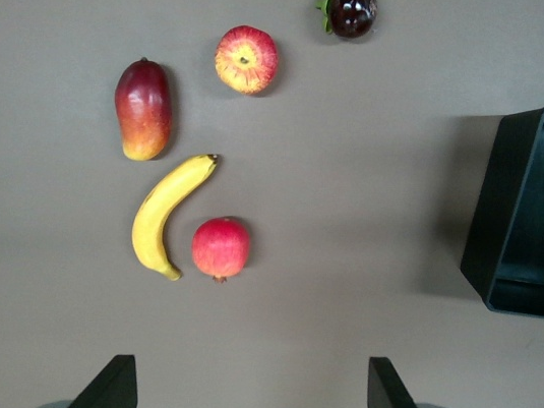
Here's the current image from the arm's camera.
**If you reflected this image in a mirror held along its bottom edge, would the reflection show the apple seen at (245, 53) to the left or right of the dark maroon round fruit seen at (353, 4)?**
left

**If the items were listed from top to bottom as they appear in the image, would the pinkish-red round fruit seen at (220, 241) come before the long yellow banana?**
no

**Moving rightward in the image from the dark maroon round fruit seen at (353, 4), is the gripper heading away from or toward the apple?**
away from

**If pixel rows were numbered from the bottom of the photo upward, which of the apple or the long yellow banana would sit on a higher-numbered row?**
the apple

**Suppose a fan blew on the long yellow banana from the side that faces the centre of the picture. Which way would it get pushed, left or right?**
left

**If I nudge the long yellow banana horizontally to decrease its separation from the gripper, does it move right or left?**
right

